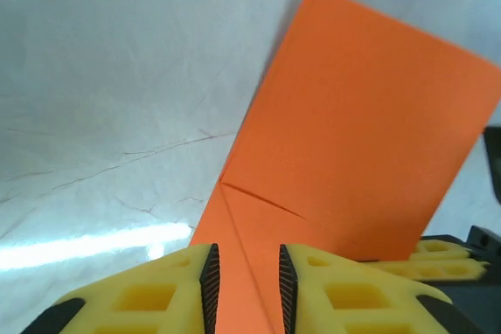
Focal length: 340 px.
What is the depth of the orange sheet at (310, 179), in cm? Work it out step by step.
Actual span ~ 9.4 cm
Edges: (234, 142), (420, 233)
Apparent span = sqrt((420 - 234)**2 + (233 - 142)**2) = 207 px
Distance from the camera = focal length * actual span / apparent span = 340 * 9.4 / 207 = 15.4 cm
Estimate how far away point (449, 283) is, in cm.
13.0
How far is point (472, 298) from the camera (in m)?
0.127
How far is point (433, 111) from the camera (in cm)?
14.8
